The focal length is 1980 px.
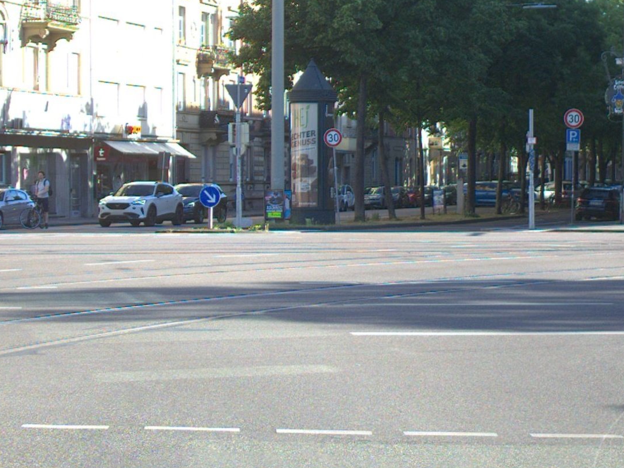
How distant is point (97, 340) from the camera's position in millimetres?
16236

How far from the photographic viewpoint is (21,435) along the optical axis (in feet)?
35.0

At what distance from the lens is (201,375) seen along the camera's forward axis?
13661 mm

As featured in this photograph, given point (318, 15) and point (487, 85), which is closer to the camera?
point (318, 15)

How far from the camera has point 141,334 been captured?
16961 mm

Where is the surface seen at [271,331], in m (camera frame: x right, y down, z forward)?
(-0.35, 0.84, 17.13)

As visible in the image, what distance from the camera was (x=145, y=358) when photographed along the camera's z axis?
48.3ft

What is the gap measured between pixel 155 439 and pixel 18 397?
207 centimetres

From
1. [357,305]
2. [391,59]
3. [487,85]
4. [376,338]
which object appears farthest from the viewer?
[487,85]

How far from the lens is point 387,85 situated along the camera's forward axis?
241ft

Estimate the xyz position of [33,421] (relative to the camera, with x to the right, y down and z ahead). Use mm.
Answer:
(-1563, 1045, 11113)

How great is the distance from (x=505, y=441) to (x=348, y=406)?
1576 millimetres

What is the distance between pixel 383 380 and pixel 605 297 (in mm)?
8573

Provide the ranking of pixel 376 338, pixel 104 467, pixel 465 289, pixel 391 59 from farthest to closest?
pixel 391 59 > pixel 465 289 > pixel 376 338 > pixel 104 467

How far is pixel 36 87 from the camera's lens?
7943 centimetres

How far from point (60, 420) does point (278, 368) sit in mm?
3228

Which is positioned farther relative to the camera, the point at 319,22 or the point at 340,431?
the point at 319,22

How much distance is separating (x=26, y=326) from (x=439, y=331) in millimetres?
3634

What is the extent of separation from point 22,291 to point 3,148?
5508 cm

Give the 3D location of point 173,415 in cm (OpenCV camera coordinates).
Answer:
(-81, 105, 1152)

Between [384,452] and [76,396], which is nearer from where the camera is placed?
[384,452]

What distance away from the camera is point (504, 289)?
74.4ft

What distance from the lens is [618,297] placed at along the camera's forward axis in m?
21.7
